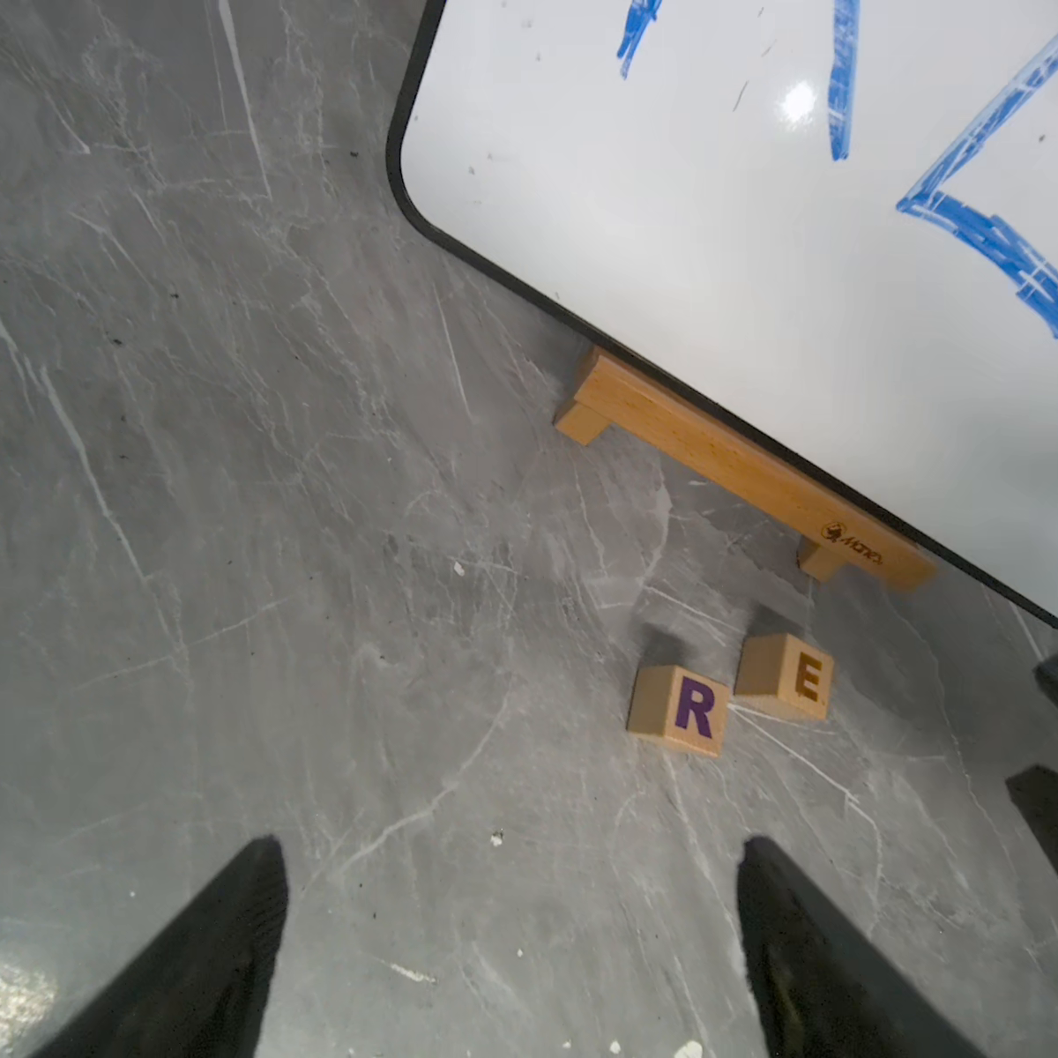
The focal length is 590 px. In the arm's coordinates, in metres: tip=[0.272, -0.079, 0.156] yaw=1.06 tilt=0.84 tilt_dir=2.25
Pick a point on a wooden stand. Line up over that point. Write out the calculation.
Wooden stand: pixel (622, 398)
Spot straight below the gripper: (372, 783)
Gap right in the image ≈ 0.081 m
Gap up in the image ≈ 0.139 m
Image right, in the arm's axes = (cos(yaw), sin(yaw)) = (cos(1.06), sin(1.06)) = (0.489, 0.872)
Image up, in the arm's axes = (-sin(yaw), cos(yaw)) = (-0.872, 0.489)
Move = gap right × image right + gap up × image up = 0.081 × (0.489, 0.872) + 0.139 × (-0.872, 0.489) = (-0.082, 0.139) m
Goal = tip + move = (0.272, -0.079) + (-0.082, 0.139) = (0.190, 0.060) m
Distance to move = √((-0.082)² + 0.139²) = 0.161 m
Lined up before moving (within 0.02 m)? 0.161 ≥ 0.02, so no
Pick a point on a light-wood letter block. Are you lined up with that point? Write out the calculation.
Light-wood letter block: pixel (675, 699)
Spot straight below the gripper: (372, 783)
Gap right in the image ≈ 0.118 m
Gap up in the image ≈ 0.029 m
Image right, in the arm's axes = (cos(yaw), sin(yaw)) = (cos(1.06), sin(1.06)) = (0.489, 0.872)
Image up, in the arm's axes = (-sin(yaw), cos(yaw)) = (-0.872, 0.489)
Move = gap right × image right + gap up × image up = 0.118 × (0.489, 0.872) + 0.029 × (-0.872, 0.489) = (0.032, 0.117) m
Goal = tip + move = (0.272, -0.079) + (0.032, 0.117) = (0.304, 0.038) m
Distance to move = √(0.032² + 0.117²) = 0.121 m
Lined up (within 0.02 m)? 0.121 ≥ 0.02, so no
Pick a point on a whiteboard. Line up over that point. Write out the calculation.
Whiteboard: pixel (999, 240)
Spot straight below the gripper: (372, 783)
Gap right in the image ≈ 0.177 m
Gap up in the image ≈ 0.170 m
Image right, in the arm's axes = (cos(yaw), sin(yaw)) = (cos(1.06), sin(1.06)) = (0.489, 0.872)
Image up, in the arm's axes = (-sin(yaw), cos(yaw)) = (-0.872, 0.489)
Move = gap right × image right + gap up × image up = 0.177 × (0.489, 0.872) + 0.170 × (-0.872, 0.489) = (-0.062, 0.237) m
Goal = tip + move = (0.272, -0.079) + (-0.062, 0.237) = (0.210, 0.158) m
Distance to move = √((-0.062)² + 0.237²) = 0.245 m
Lined up before moving (within 0.02 m)? 0.245 ≥ 0.02, so no
